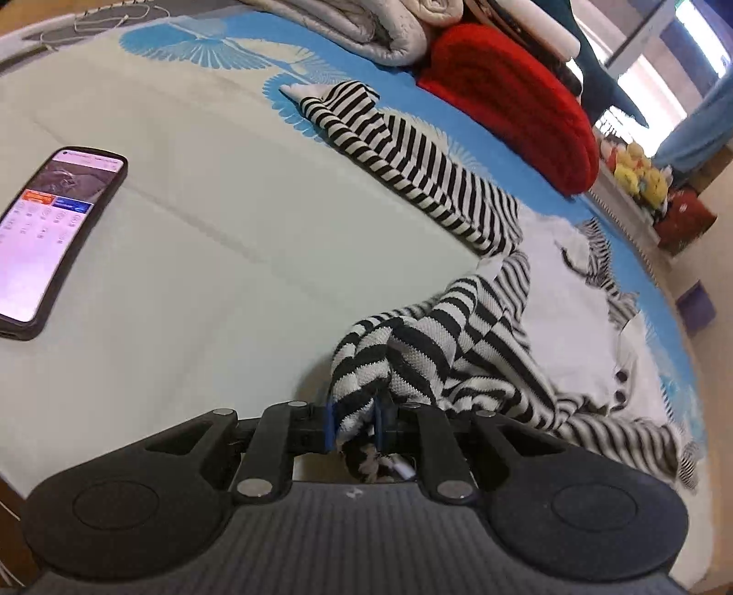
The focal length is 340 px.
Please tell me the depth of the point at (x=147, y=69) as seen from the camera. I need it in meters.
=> I'd say 0.274 m.
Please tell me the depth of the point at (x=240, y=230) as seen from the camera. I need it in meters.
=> I'd say 0.217 m.
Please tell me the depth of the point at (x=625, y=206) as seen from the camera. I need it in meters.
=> I'd say 1.147 m.
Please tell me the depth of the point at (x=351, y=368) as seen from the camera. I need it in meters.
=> I'd say 0.136 m.
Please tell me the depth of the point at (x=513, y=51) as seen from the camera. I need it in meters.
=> I'd say 0.582 m.
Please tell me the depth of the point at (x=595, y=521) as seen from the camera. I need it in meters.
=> I'd say 0.041 m.
